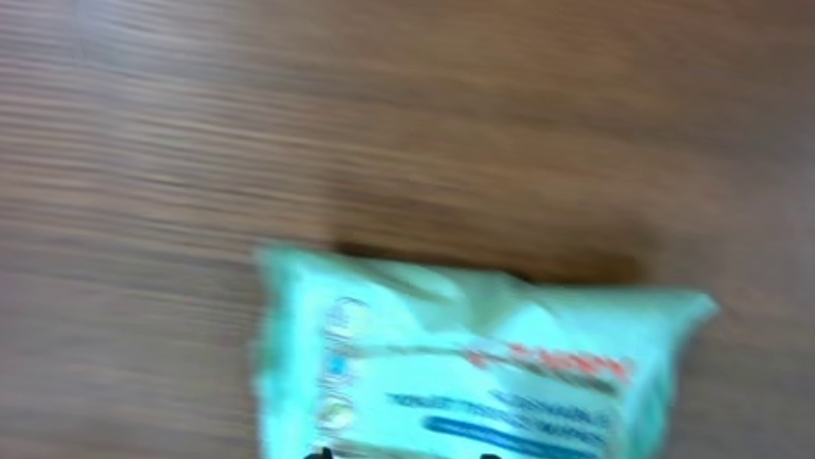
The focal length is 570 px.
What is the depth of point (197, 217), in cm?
17.7
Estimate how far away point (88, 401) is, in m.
0.200
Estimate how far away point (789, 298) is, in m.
0.173
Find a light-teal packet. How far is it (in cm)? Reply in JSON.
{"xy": [438, 366], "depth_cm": 15.6}
